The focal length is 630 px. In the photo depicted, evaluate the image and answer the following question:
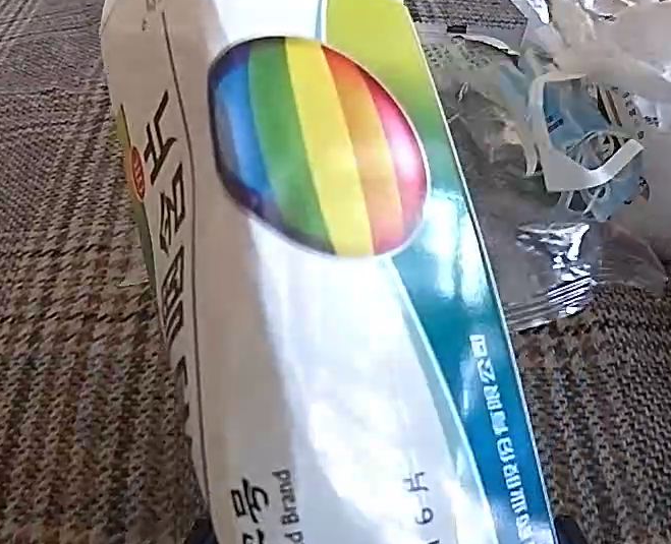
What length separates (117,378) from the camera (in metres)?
0.158

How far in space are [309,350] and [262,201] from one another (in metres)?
0.020

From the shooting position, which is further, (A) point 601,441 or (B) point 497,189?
(B) point 497,189

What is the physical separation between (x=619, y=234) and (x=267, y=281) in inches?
5.93

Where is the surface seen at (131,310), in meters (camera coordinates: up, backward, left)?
(-0.010, -0.173, 0.058)

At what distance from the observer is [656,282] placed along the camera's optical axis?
186 millimetres

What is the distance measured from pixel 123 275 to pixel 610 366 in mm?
145

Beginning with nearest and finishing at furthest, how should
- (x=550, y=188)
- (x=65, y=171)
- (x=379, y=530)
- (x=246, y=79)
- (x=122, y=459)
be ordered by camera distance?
1. (x=379, y=530)
2. (x=246, y=79)
3. (x=122, y=459)
4. (x=550, y=188)
5. (x=65, y=171)

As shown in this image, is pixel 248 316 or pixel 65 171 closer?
pixel 248 316

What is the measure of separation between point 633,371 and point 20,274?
0.617 feet

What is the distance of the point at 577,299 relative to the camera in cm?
17.6

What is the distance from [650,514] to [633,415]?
0.093ft

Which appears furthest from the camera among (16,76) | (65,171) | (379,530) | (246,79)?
(16,76)

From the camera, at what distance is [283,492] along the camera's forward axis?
62mm

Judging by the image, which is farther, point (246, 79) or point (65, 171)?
point (65, 171)

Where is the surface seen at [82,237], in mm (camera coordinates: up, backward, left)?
(13, -194, 82)

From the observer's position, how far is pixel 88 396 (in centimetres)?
15.4

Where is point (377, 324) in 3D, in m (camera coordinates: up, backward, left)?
(-0.006, -0.072, -0.005)

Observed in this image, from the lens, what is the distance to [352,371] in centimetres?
6.9

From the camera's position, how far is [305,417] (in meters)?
0.065

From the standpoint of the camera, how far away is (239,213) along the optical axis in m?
0.076

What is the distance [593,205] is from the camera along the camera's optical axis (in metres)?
0.171

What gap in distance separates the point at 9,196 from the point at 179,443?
128mm
